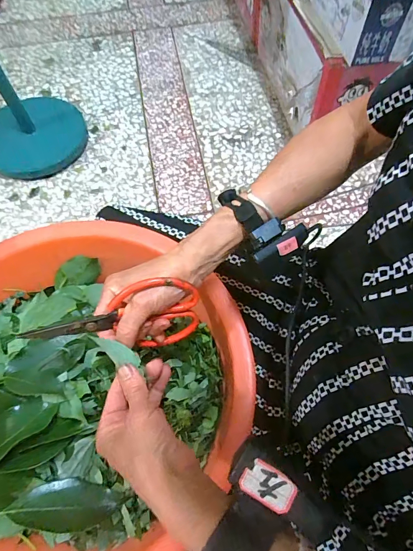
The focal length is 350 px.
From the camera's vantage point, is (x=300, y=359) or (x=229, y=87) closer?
(x=300, y=359)

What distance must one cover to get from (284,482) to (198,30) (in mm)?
1630

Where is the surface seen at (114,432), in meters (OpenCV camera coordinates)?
(-0.073, 0.126, 0.280)

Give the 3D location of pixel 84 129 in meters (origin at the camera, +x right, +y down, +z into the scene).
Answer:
(-0.389, -0.469, 1.191)

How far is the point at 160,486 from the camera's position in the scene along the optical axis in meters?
0.235

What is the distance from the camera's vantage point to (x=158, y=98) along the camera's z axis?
1.250 metres

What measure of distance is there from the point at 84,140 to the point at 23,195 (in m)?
0.260

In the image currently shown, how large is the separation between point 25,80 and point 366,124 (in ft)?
4.540

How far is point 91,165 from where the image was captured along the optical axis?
43.96 inches

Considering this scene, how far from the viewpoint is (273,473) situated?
23.1cm

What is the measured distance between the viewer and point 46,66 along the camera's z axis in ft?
4.434

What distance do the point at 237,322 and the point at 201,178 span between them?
0.769 meters

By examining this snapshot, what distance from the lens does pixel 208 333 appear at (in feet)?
1.480

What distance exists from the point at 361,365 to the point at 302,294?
0.141 metres

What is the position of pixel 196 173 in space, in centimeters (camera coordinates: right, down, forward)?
(-2.5, -30.5, 108.6)

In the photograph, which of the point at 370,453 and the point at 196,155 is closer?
the point at 370,453

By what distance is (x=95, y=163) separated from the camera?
111.7 centimetres

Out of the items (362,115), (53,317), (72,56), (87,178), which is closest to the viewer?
(362,115)

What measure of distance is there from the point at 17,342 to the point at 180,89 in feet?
3.650

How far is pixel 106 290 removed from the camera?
33.7 centimetres

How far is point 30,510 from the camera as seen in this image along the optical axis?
339 millimetres

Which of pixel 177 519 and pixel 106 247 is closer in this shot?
pixel 177 519

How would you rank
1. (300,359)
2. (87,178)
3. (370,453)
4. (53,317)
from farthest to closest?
(87,178) > (53,317) > (300,359) > (370,453)
